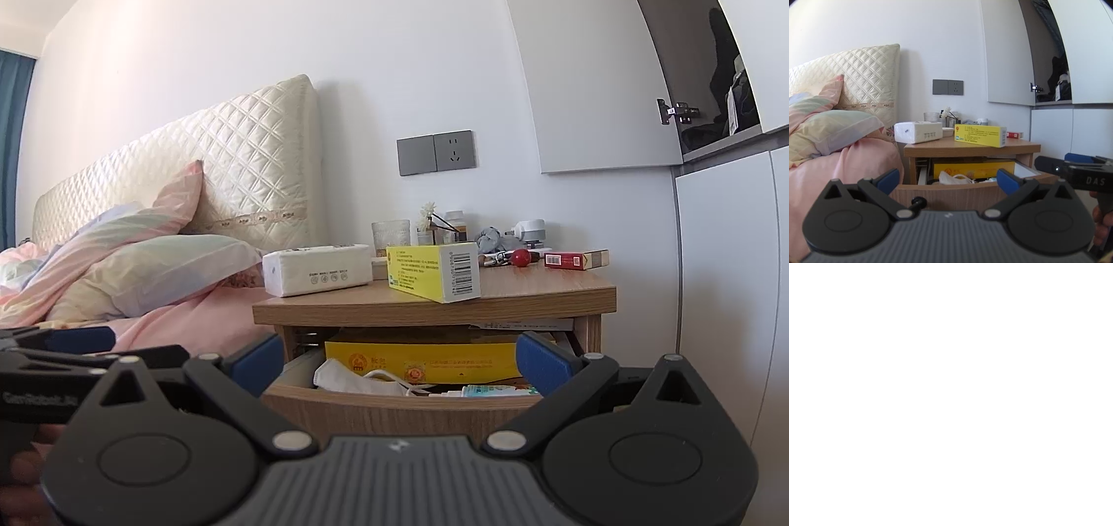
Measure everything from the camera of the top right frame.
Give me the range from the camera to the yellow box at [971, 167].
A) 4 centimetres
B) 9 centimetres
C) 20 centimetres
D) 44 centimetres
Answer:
D
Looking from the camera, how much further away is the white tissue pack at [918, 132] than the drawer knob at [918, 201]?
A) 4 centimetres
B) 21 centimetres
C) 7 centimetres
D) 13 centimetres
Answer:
B
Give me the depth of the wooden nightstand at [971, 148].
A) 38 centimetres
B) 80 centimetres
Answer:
A
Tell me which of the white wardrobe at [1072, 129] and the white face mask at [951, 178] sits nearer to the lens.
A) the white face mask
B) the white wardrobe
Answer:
A
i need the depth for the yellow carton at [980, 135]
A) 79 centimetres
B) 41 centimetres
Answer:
B
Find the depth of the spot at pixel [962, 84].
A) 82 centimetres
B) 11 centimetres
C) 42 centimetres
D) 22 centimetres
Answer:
A
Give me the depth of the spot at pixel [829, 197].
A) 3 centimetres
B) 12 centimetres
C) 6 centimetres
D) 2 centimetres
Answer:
C
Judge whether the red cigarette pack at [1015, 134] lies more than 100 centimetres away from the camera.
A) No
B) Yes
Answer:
A
